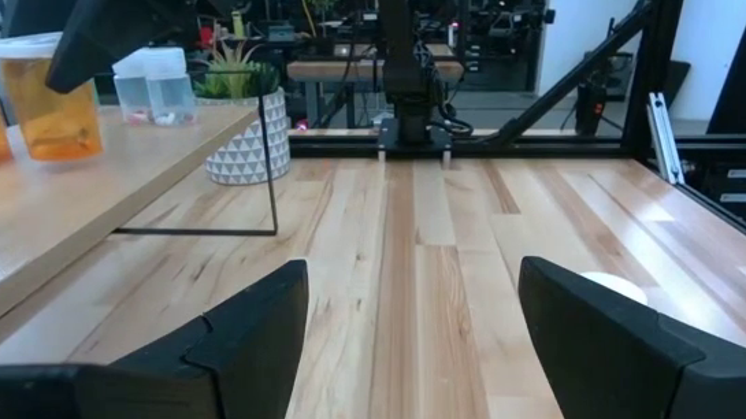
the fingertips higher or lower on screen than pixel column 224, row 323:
higher
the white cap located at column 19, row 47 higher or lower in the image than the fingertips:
higher
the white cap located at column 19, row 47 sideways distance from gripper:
left 21 centimetres
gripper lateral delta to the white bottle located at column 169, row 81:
left 18 centimetres
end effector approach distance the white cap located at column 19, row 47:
16 centimetres
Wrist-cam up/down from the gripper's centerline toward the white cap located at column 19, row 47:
up
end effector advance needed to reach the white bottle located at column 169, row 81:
28 centimetres
